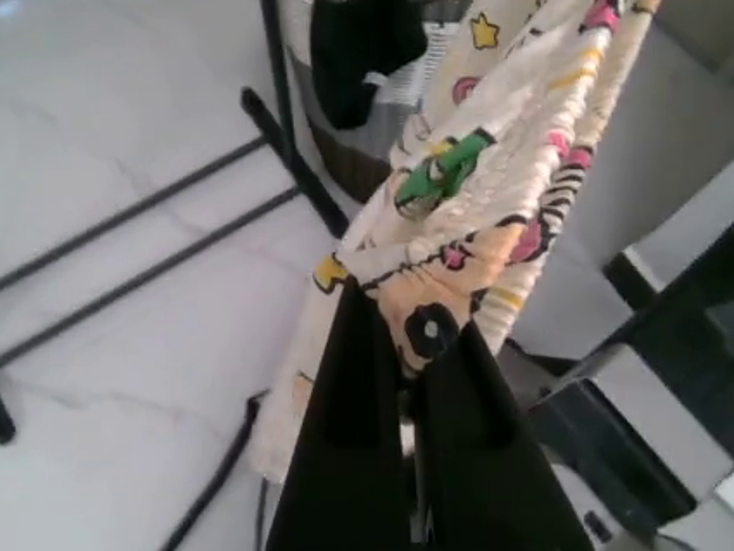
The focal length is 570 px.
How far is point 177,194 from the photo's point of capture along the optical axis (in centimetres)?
113.6

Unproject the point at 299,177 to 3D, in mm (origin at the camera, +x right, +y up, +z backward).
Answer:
(-137, 199, -1145)

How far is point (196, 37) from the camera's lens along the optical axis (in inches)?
51.07

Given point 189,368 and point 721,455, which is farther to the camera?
point 189,368

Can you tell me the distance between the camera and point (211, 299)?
105.7cm

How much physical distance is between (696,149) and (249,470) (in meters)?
1.141

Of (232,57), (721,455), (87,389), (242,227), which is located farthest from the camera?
(232,57)

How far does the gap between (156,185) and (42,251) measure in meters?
0.256

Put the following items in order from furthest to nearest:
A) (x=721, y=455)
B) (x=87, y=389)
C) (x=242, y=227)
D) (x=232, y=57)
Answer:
(x=232, y=57) > (x=242, y=227) > (x=87, y=389) > (x=721, y=455)

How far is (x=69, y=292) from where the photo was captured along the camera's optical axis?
41.11 inches

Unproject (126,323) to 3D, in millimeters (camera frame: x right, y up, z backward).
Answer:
(-449, -91, -1028)

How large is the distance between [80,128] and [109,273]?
0.358 meters

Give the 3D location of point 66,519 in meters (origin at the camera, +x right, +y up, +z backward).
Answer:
(-0.498, -0.405, -0.893)

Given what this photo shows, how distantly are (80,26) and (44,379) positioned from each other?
83.6cm

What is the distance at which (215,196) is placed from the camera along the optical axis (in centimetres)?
114.1

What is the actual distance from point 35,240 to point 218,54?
0.576 m

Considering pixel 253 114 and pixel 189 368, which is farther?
pixel 253 114

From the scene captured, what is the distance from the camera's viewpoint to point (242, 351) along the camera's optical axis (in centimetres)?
102.2

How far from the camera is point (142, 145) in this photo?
46.42 inches

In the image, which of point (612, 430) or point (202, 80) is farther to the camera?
point (202, 80)

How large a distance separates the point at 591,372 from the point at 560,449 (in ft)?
0.276

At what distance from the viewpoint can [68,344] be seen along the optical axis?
3.300ft

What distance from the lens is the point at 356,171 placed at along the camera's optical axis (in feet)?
3.444
